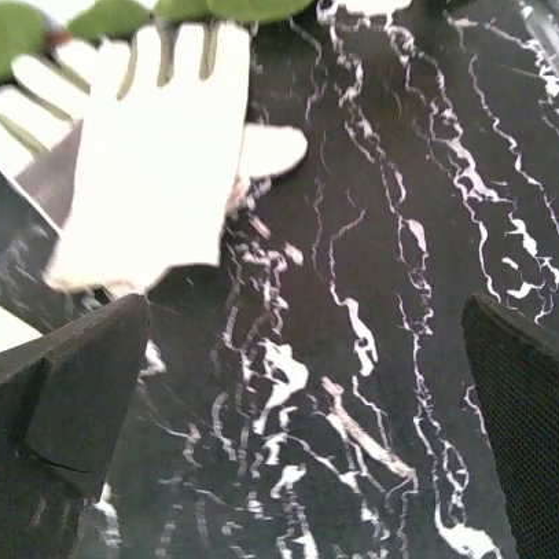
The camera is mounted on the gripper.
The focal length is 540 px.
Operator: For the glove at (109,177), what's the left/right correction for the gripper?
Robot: Left by 0.153m
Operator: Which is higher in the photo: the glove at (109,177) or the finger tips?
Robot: The glove at (109,177)
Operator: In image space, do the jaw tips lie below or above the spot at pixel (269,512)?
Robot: Above
